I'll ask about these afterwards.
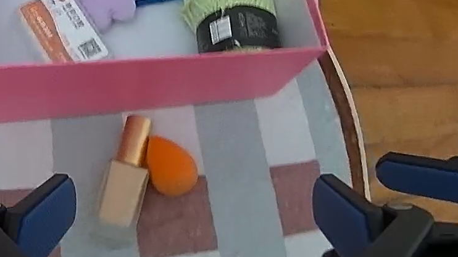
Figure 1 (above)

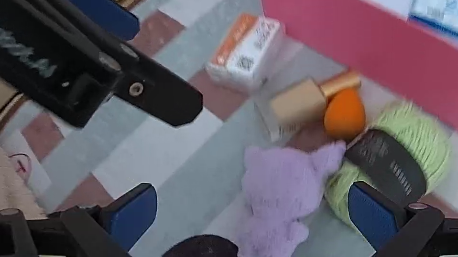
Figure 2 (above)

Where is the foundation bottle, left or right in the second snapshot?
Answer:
Right.
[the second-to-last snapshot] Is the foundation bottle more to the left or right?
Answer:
Left.
